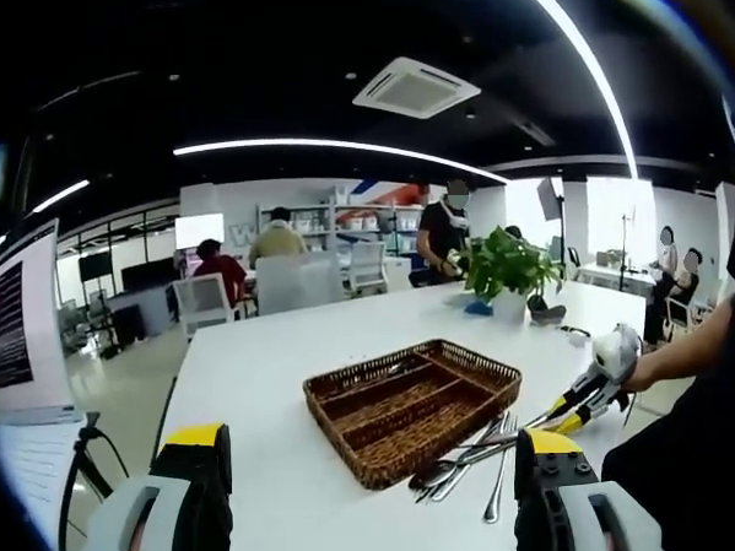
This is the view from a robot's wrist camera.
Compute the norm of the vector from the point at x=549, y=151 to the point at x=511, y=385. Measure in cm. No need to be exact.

About 467 cm apart.

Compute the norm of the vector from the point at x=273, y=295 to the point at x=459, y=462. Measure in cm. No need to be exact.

About 118 cm apart.

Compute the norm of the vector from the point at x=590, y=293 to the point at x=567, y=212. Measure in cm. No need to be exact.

About 385 cm apart.

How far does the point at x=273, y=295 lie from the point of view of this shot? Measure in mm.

Approximately 1270 mm.

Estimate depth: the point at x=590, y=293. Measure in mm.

Its depth is about 1115 mm.

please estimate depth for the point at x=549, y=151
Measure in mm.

3252 mm.

